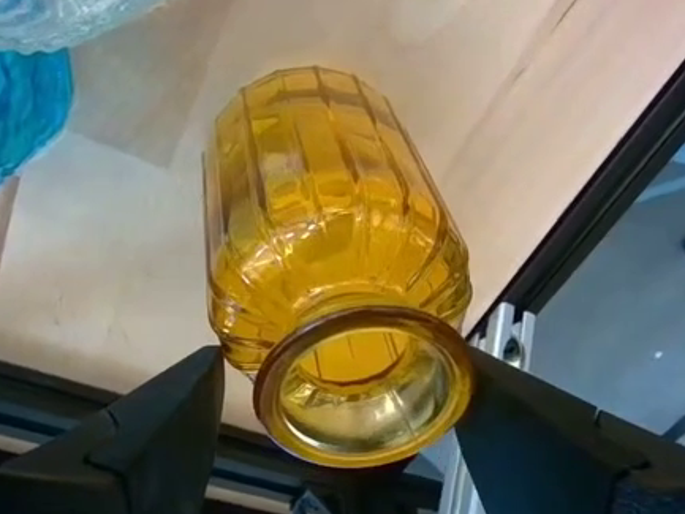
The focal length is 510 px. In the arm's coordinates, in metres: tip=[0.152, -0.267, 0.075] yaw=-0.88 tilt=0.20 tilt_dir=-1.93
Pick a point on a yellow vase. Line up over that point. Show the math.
Yellow vase: pixel (340, 291)
Spot straight below the gripper: (343, 370)
Offset right in the picture ≈ -0.001 m
Offset up in the picture ≈ 0.020 m
Picture right, in the arm's axes = (cos(yaw), sin(yaw)) = (cos(-0.88), sin(-0.88)) = (0.637, -0.771)
Picture up, in the arm's axes = (-sin(yaw), cos(yaw)) = (0.771, 0.637)
Move = offset right × picture right + offset up × picture up = -0.001 × (0.637, -0.771) + 0.020 × (0.771, 0.637) = (0.015, 0.014) m
Target = tip + move = (0.152, -0.267) + (0.015, 0.014) = (0.167, -0.253) m
Distance to move = √(0.015² + 0.014²) = 0.021 m
Lined up before the move (within 0.02 m)? 0.021 ≥ 0.02, so no
